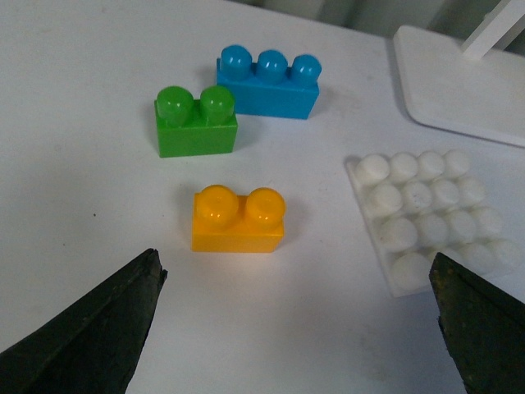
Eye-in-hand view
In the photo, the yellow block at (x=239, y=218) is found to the left of the gripper.
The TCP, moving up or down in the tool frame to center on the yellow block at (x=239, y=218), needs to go 51 mm down.
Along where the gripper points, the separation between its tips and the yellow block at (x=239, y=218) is 109 mm.
